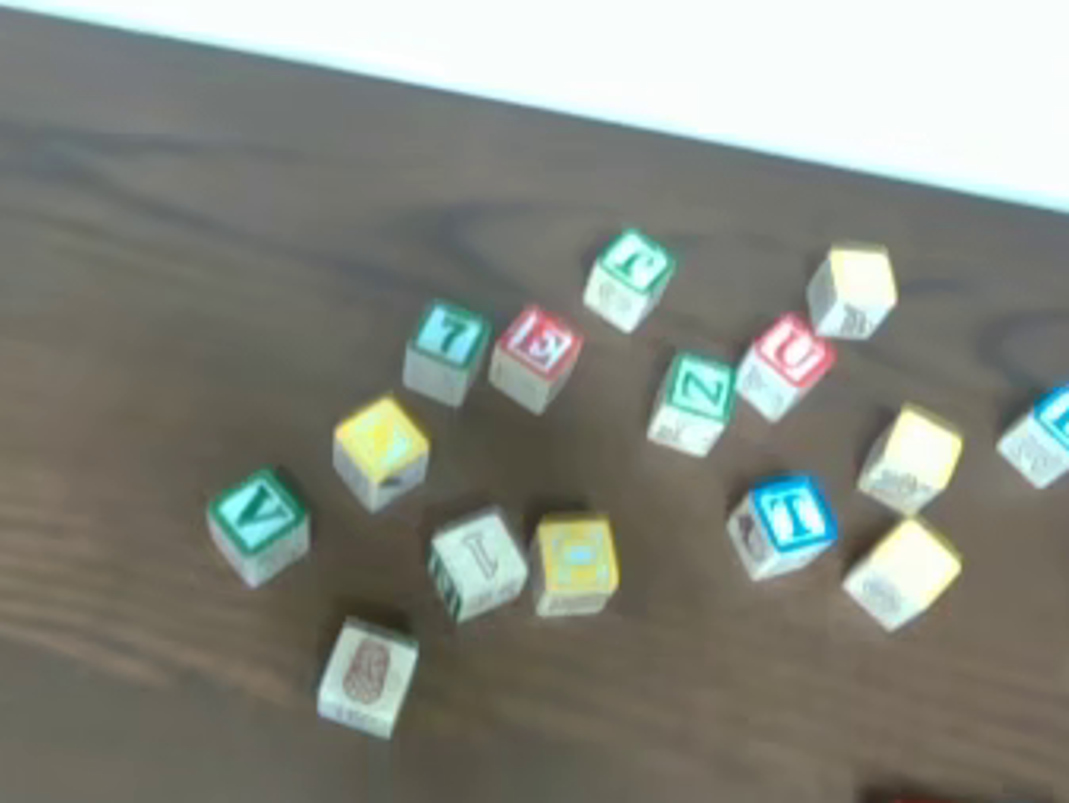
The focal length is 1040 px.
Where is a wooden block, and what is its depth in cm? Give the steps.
Pixel: (375, 439)
Edges: (341, 479), (418, 428)
Size in the image = √((418 - 341)² + (479 - 428)²) = 92 px
Physical size ≈ 3.9 cm
Distance from the camera = focal length · physical size / size in the image = 1040 · 3.9 / 92 = 44.1 cm
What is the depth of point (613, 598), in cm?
44.5
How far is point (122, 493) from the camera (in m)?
0.443
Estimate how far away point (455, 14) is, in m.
0.532
